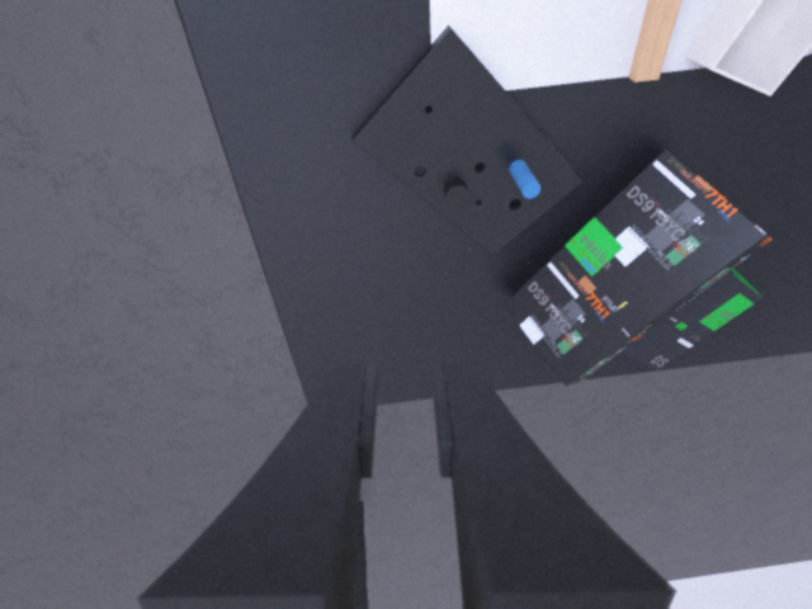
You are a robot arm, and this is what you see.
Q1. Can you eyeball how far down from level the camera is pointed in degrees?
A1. 47 deg

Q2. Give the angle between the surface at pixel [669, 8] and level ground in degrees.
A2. 0 deg

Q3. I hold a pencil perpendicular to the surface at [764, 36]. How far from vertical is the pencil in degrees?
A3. 1 deg

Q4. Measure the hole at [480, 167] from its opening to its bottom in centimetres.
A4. 0.6 cm

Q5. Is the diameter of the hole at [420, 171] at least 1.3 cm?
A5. No

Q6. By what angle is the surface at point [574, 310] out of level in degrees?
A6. 62 deg

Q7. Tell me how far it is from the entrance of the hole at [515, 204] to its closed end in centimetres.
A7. 0.7 cm

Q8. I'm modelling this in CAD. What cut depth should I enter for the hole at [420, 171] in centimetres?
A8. 0.4 cm

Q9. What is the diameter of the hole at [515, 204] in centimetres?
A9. 0.9 cm

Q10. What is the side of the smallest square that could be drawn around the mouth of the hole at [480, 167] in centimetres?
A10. 0.7 cm

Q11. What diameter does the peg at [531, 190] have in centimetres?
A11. 1.1 cm

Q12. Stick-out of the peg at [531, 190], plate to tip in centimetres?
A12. 3.0 cm

